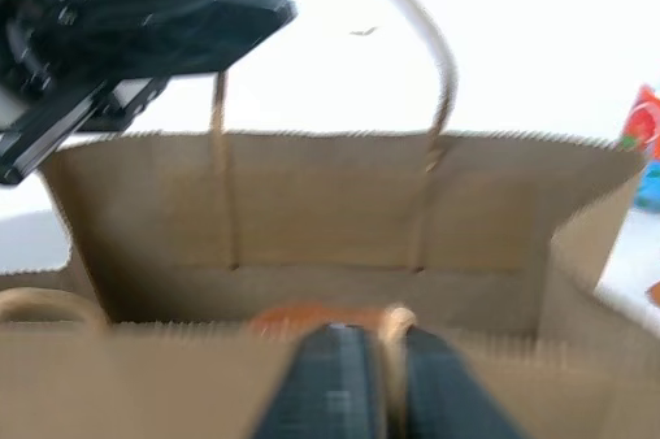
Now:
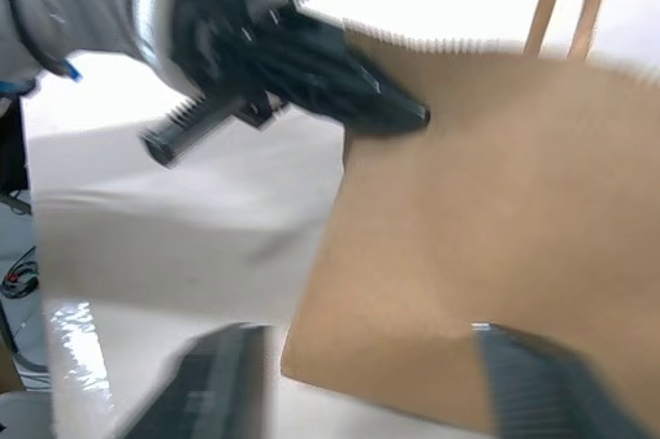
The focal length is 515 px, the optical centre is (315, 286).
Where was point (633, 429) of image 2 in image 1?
on the gripper
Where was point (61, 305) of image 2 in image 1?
out of view
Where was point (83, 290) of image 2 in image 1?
out of view
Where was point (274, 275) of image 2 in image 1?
hidden
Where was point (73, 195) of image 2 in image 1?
out of view
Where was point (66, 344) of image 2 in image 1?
out of view
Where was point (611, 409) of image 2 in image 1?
on the gripper
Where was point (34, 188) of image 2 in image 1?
out of view
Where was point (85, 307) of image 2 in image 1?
out of view
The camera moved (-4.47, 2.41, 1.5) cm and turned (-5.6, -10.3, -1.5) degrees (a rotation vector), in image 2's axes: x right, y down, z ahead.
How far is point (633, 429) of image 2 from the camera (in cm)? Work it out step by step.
In image 1: it moves with the camera, so can't triangulate
Depth by eye ≈ 6.5 cm
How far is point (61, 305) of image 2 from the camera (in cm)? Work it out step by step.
In image 1: out of view, so can't triangulate
Depth by eye ≈ 28.5 cm
